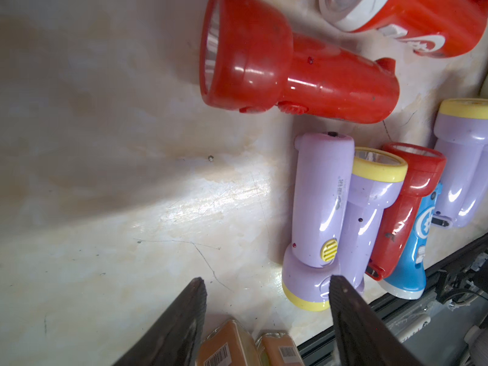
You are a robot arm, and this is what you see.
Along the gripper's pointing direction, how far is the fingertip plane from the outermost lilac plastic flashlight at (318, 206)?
4.9 cm
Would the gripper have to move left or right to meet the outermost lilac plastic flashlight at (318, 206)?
right
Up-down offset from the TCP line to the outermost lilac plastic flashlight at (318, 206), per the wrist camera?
up 1.1 cm
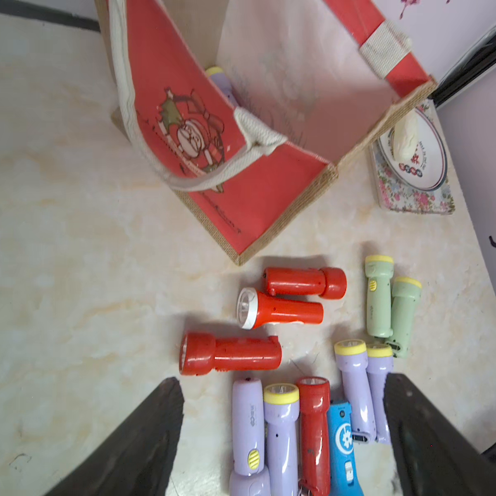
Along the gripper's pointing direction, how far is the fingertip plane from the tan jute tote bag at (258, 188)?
18.6 cm
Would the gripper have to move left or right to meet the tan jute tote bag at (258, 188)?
left
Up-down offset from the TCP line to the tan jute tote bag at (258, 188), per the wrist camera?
up 1.0 cm
